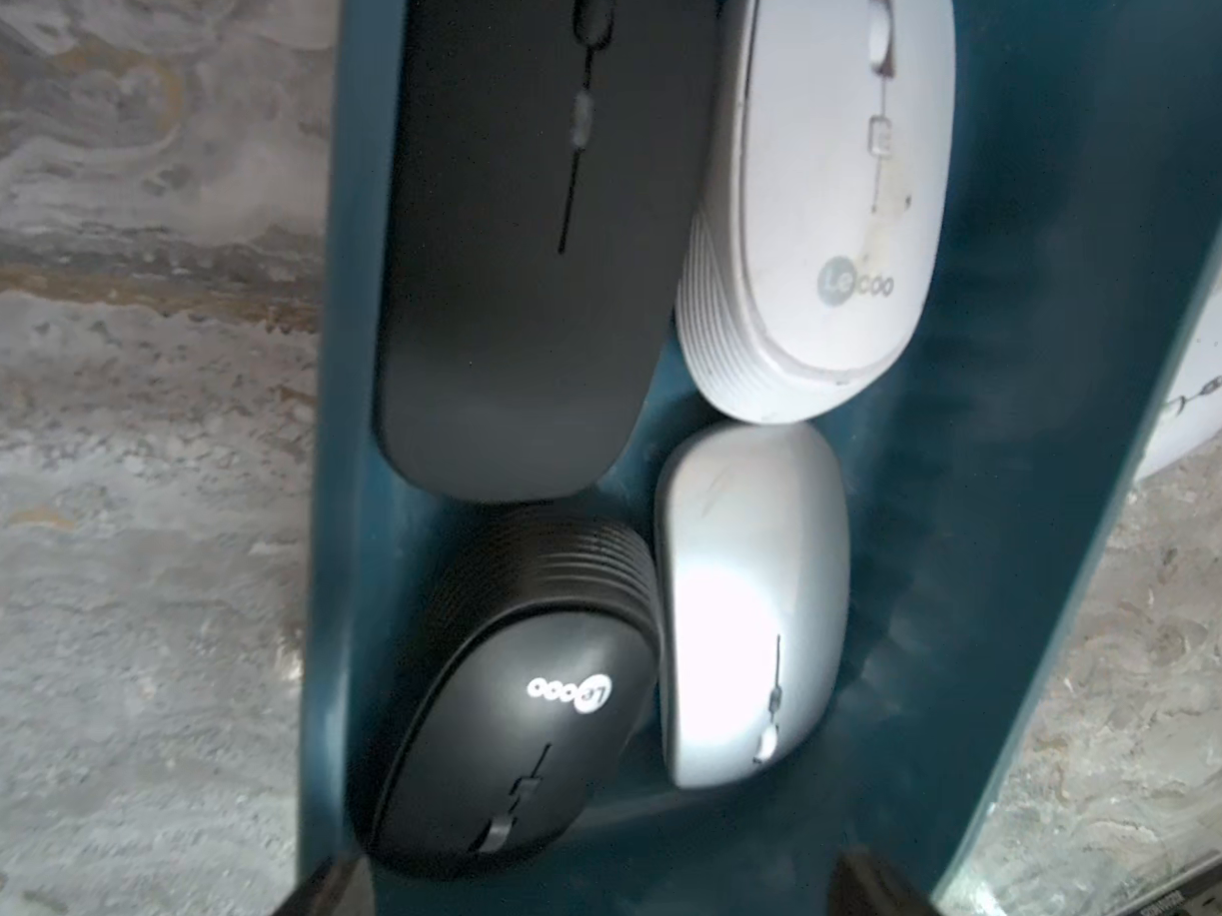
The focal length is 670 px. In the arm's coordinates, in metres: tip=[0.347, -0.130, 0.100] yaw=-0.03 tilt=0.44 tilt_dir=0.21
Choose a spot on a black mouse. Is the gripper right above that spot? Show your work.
Black mouse: at (528, 679)
Going straight down, the gripper lands at: (496, 668)
Gap right in the picture: about 0.006 m
Gap up in the picture: about -0.004 m
Picture right, in the arm's axes = (cos(yaw), sin(yaw)) = (cos(-0.03), sin(-0.03)) = (1.000, -0.030)
Picture up, in the arm's axes = (-sin(yaw), cos(yaw)) = (0.030, 1.000)
Move = gap right * picture right + gap up * picture up = 0.006 * (1.000, -0.030) + (-0.004) * (0.030, 1.000) = (0.006, -0.004) m
New position = tip + move = (0.347, -0.130) + (0.006, -0.004) = (0.353, -0.134) m
Length of the move = sqrt(0.006^2 + (-0.004)^2) = 0.007 m
Lined up (within 0.02 m)? 0.007 < 0.02, so yes
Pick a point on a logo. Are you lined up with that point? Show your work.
Logo: at (588, 696)
Going straight down, the gripper lands at: (496, 668)
Gap right in the picture: about 0.019 m
Gap up in the picture: about -0.012 m
Picture right, in the arm's axes = (cos(yaw), sin(yaw)) = (cos(-0.03), sin(-0.03)) = (1.000, -0.030)
Picture up, in the arm's axes = (-sin(yaw), cos(yaw)) = (0.030, 1.000)
Move = gap right * picture right + gap up * picture up = 0.019 * (1.000, -0.030) + (-0.012) * (0.030, 1.000) = (0.019, -0.013) m
New position = tip + move = (0.347, -0.130) + (0.019, -0.013) = (0.366, -0.143) m
Length of the move = sqrt(0.019^2 + (-0.013)^2) = 0.023 m
Lined up (within 0.02 m)? 0.023 >= 0.02, so no
